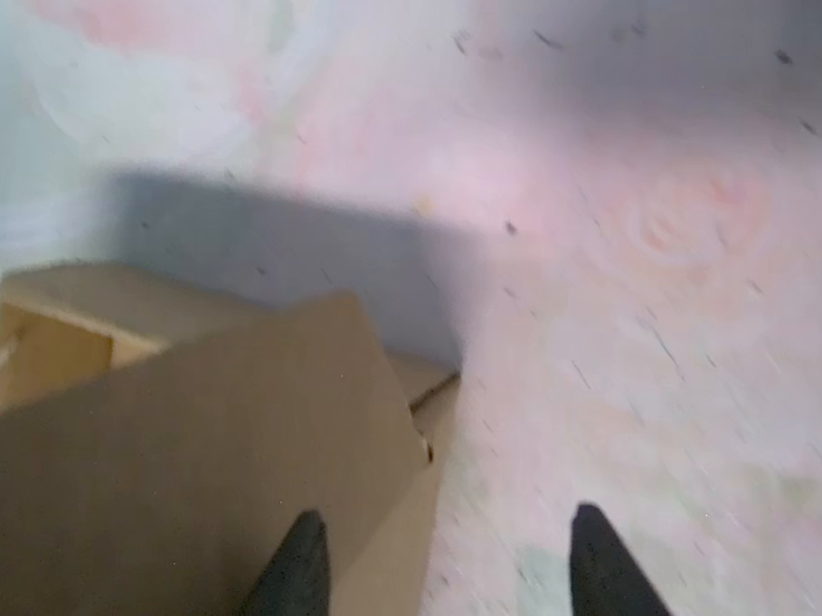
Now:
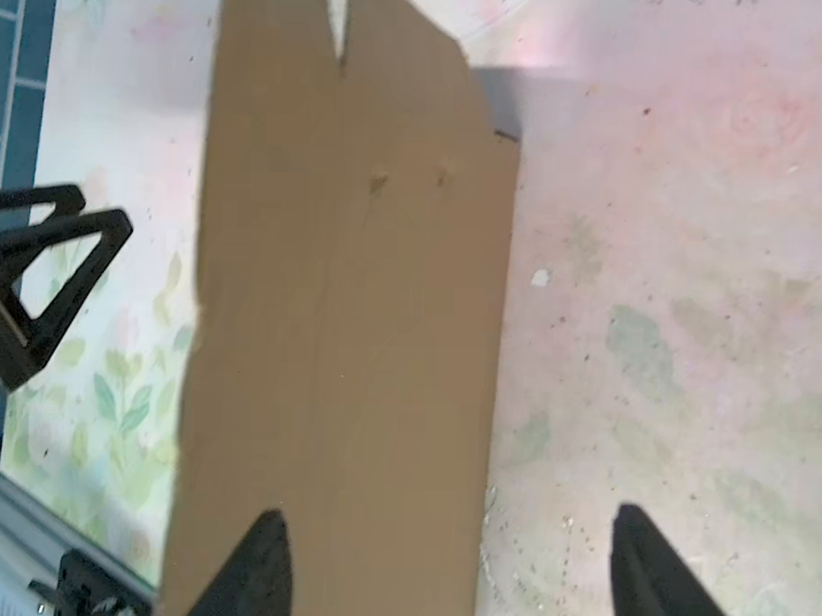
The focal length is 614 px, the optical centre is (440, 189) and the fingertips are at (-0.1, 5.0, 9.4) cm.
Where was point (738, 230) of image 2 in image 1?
[687, 405]
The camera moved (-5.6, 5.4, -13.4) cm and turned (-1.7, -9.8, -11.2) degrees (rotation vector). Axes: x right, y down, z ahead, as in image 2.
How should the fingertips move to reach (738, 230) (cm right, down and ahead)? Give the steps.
Match in image 1: (687, 405)
Lens distortion: small
With the camera's turn undone = (687, 405) rotated by (1.7, 9.8, 11.2) degrees = (764, 459)
Parallax in y = 459 - 230 = 229 px
Pixels from centre = 459 - 189 = 270 px
Depth = (focal length * move down - pixels from centre * move ahead) / parallax = (614 * 5.4 - 270 * (-13.4)) / 229 = (3315.6 - (-3618)) / 229 = 6933.6 / 229 = 30.3 cm
Right of the camera = (x - centre x) * depth / focal length = (738 - 440) * 30.3 / 614 = 14.7 cm
Down from the camera = (y - centre y) * depth / focal length = (230 - 189) * 30.3 / 614 = 2.0 cm
Offset = (right, down, depth) - fingertips = (14.7, 2.0, 30.3) - (-0.1, 5.0, 9.4) = (14.8, -3.0, 20.9) cm
Would the fingertips close on that exact spot? no
